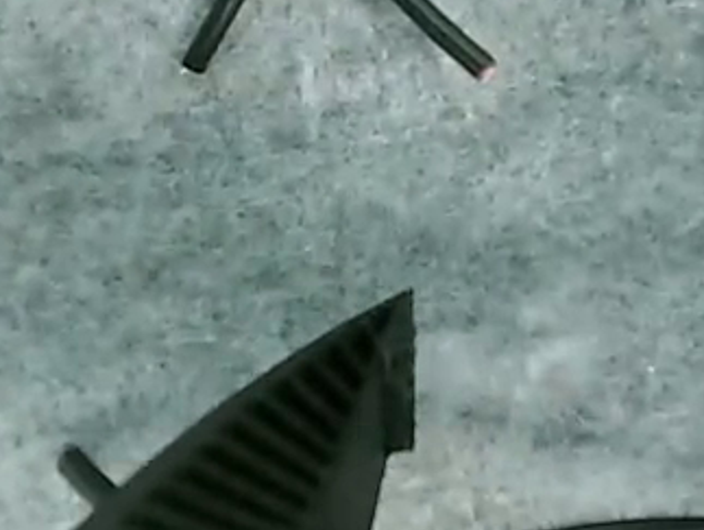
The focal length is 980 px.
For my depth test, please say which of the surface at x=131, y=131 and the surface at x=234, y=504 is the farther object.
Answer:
The surface at x=131, y=131.
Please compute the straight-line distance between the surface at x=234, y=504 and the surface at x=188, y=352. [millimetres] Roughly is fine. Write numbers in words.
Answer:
Fifty millimetres.
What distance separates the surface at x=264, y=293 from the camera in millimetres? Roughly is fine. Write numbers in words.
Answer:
One hundred thirty-nine millimetres.
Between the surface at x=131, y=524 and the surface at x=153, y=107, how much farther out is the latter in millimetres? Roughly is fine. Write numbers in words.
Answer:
Forty-five millimetres.
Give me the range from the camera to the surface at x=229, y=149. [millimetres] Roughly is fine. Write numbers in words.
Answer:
One hundred thirty-seven millimetres.
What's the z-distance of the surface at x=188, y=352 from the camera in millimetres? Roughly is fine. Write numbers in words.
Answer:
One hundred forty-three millimetres.
